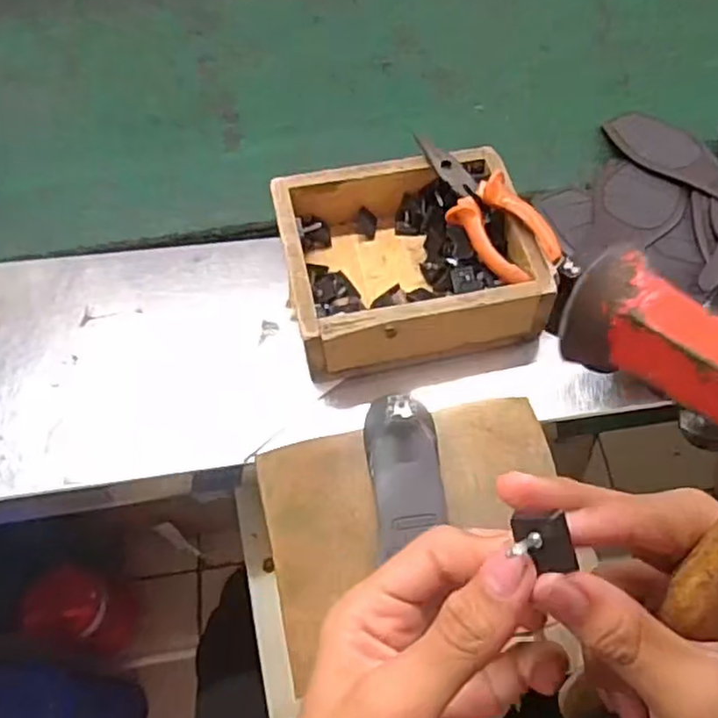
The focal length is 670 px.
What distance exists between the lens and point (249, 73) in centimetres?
68.1

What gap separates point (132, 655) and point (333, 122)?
2.884 feet

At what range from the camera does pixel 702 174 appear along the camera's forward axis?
562 millimetres

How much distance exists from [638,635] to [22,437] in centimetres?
43.5

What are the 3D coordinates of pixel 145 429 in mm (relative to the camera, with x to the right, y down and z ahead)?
(-148, 51, 495)

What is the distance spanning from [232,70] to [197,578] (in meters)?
0.834

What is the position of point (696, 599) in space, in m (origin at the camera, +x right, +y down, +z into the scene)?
(0.102, 0.073, 0.189)

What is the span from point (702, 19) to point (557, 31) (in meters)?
0.168

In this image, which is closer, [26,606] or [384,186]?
[384,186]

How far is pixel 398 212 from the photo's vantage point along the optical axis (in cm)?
55.0

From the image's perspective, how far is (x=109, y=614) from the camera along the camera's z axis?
1.083 m

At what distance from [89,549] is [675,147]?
98.0 centimetres

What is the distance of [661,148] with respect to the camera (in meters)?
0.594

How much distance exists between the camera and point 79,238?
24.91 inches

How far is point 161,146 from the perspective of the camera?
65.3 centimetres

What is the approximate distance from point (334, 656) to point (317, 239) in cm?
38.4

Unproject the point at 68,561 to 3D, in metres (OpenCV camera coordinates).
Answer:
(-0.427, 0.304, 1.051)

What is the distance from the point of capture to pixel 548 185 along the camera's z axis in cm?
60.4

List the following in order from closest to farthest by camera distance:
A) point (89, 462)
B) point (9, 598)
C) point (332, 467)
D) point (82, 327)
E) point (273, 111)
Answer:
1. point (332, 467)
2. point (89, 462)
3. point (82, 327)
4. point (273, 111)
5. point (9, 598)

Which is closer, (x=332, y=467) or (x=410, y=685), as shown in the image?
(x=410, y=685)

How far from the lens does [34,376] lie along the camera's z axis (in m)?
0.509

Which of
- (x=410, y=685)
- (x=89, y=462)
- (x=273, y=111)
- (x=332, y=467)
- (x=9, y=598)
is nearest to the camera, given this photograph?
(x=410, y=685)

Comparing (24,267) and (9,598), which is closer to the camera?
(24,267)
